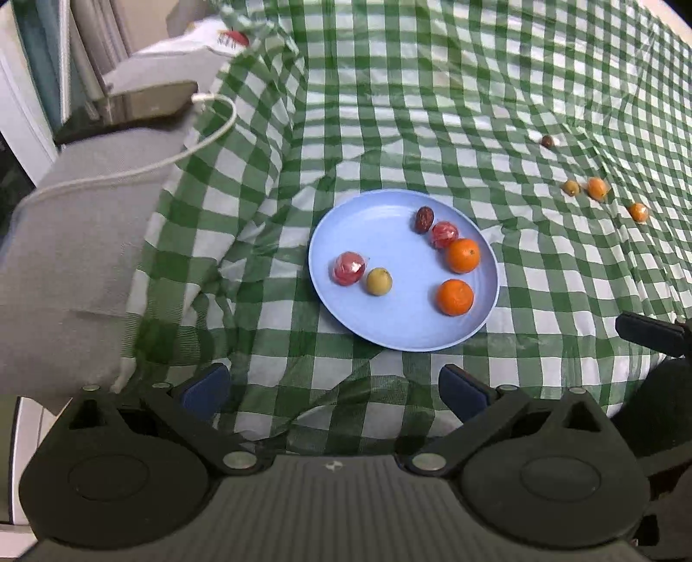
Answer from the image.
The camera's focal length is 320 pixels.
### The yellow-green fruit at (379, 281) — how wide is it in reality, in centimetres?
2.6 cm.

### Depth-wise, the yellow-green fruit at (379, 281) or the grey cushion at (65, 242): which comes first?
The grey cushion.

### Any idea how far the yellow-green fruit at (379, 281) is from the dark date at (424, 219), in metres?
0.104 m.

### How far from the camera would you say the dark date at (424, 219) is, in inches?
13.8 in.

